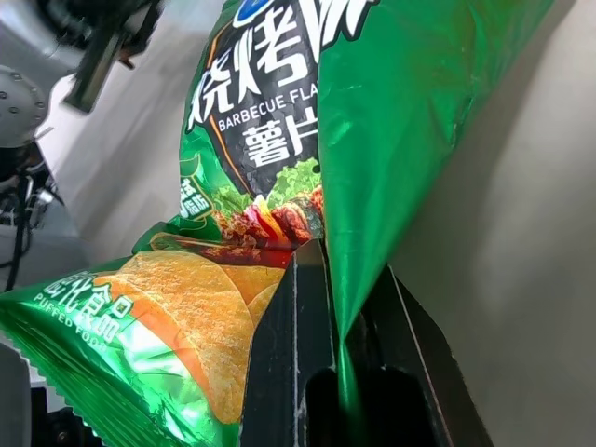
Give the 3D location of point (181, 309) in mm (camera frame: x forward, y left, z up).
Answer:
(94, 29, -22)

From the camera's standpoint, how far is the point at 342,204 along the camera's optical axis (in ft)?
0.223

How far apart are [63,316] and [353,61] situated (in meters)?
0.103

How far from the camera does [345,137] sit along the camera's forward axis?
0.074 m

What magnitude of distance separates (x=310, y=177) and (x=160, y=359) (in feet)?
0.201

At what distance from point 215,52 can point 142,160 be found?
0.535 ft

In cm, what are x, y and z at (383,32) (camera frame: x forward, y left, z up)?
(8.2, -2.0, 4.3)

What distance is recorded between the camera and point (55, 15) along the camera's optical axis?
0.181 metres

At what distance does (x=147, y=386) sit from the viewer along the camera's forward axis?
8.8 centimetres

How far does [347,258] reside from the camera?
0.065m

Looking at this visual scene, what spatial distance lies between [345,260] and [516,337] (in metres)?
0.057

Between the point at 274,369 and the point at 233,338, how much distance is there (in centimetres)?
3.1

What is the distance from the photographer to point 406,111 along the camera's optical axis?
0.074 metres

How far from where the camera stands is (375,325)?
62 mm

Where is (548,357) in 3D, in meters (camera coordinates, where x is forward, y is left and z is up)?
(0.086, -0.060, -0.032)

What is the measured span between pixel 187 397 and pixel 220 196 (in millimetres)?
61

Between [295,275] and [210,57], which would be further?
[210,57]

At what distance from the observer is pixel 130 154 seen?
281mm

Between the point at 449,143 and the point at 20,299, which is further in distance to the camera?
the point at 20,299

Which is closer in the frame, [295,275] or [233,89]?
[295,275]

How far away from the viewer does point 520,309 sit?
93mm
